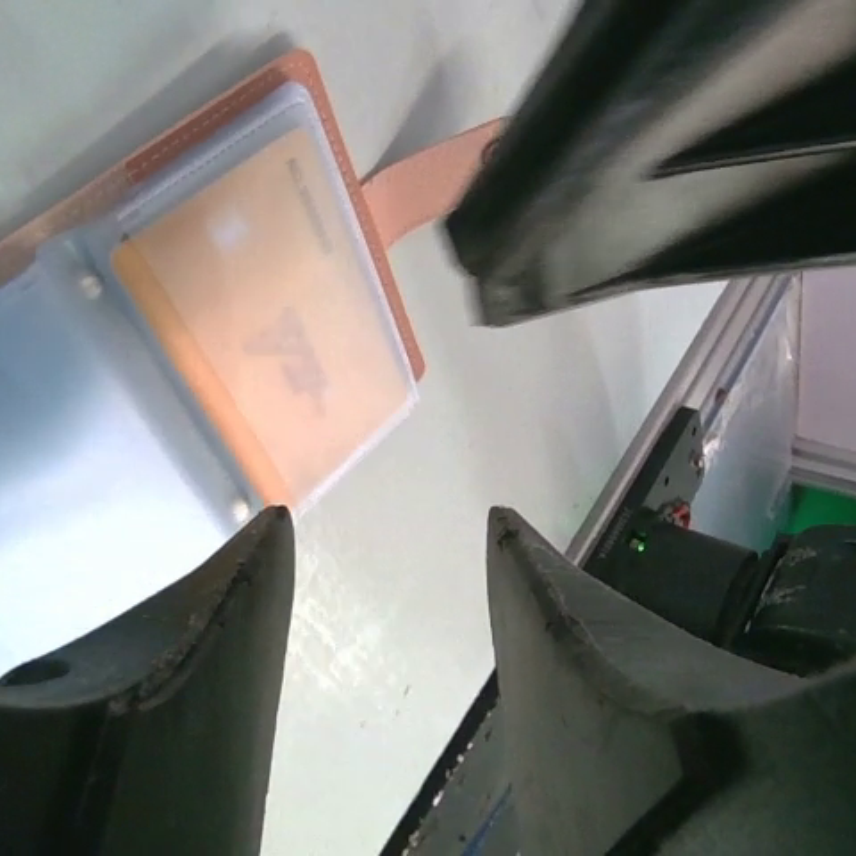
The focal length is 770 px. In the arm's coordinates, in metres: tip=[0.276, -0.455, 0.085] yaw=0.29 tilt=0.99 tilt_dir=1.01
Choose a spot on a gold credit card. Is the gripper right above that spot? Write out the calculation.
Gold credit card: at (243, 275)
Spot straight below the gripper: (216, 462)
Offset right in the image: about 0.007 m
Offset up in the image: about 0.044 m
Image right, in the arm's axes = (cos(yaw), sin(yaw)) = (cos(0.29), sin(0.29)) = (0.958, 0.286)
Image up, in the arm's axes = (-sin(yaw), cos(yaw)) = (-0.286, 0.958)
Move = offset right * image right + offset up * image up = 0.007 * (0.958, 0.286) + 0.044 * (-0.286, 0.958) = (-0.006, 0.044) m
Goal = tip + move = (0.276, -0.455) + (-0.006, 0.044) = (0.270, -0.411) m
Length of the move = sqrt((-0.006)^2 + 0.044^2) = 0.044 m
Lined up (within 0.02 m)? 0.044 >= 0.02, so no
